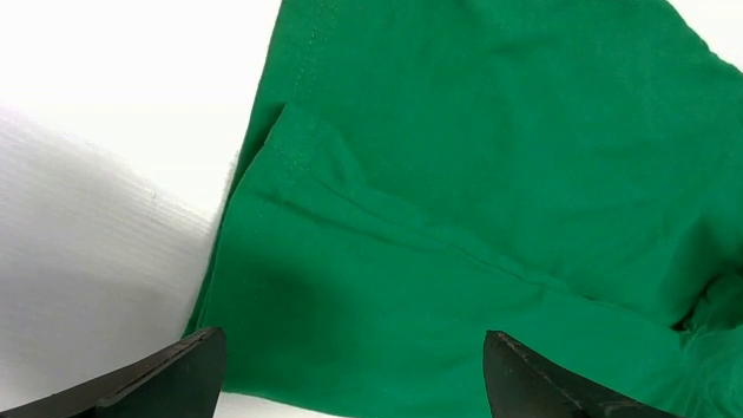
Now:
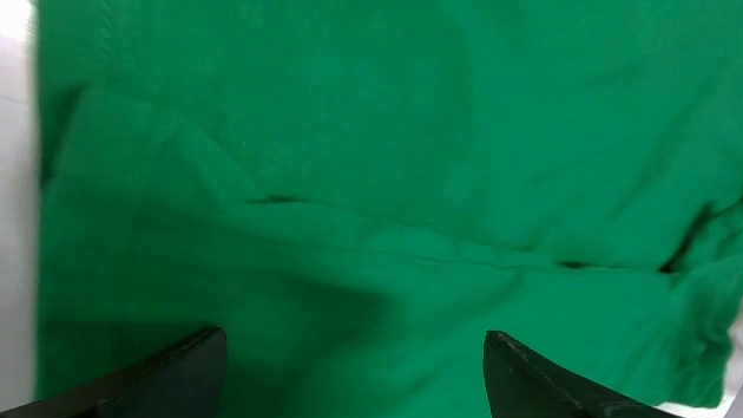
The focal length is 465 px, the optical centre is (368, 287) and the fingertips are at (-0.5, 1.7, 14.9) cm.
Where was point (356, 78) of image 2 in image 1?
[436, 125]
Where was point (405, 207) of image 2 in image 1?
[459, 219]
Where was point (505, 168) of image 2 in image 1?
[535, 205]
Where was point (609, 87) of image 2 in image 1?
[620, 161]
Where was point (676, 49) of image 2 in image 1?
[678, 141]
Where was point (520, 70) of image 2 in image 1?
[552, 136]
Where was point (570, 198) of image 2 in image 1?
[587, 242]
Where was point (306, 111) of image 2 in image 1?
[401, 140]
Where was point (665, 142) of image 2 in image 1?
[672, 213]
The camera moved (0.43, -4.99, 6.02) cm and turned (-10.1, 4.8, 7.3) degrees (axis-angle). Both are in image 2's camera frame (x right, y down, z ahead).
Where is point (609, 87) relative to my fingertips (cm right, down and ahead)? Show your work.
In image 1: (620, 161)
Lens distortion: small
Corrected for the turn = (620, 161) rotated by (10.1, -4.8, -7.3) degrees = (564, 45)
Parallax in x = 564 - 609 = -45 px
Pixels from centre = 564 - 368 = 196 px
Depth = (focal length * move right - pixels from centre * move ahead) / parallax = (465 * 0.43 - 196 * 6.02) / (-45) = (199.95 - 1179.92) / (-45) = -979.97 / (-45) = 21.8 cm
Right of the camera: about 11.4 cm
Down from the camera: about -9.5 cm
From the fingertips = (right, down, depth) - fingertips = (11.4, -9.5, 21.8) - (-0.5, 1.7, 14.9) = (11.9, -11.2, 6.9) cm
Between the fingers? no
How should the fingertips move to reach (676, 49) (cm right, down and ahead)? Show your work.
In image 1: (678, 141)
Lens distortion: small
Corrected for the turn = (678, 141) rotated by (10.1, -4.8, -7.3) degrees = (620, 17)
Parallax in x = 620 - 676 = -56 px
Pixels from centre = 620 - 368 = 252 px
Depth = (focal length * move right - pixels from centre * move ahead) / parallax = (465 * 0.43 - 252 * 6.02) / (-56) = (199.95 - 1517.04) / (-56) = -1317.09 / (-56) = 23.5 cm
Right of the camera: about 15.8 cm
Down from the camera: about -12.2 cm
From the fingertips = (right, down, depth) - fingertips = (15.8, -12.2, 23.5) - (-0.5, 1.7, 14.9) = (16.3, -13.9, 8.6) cm
Between the fingers? no
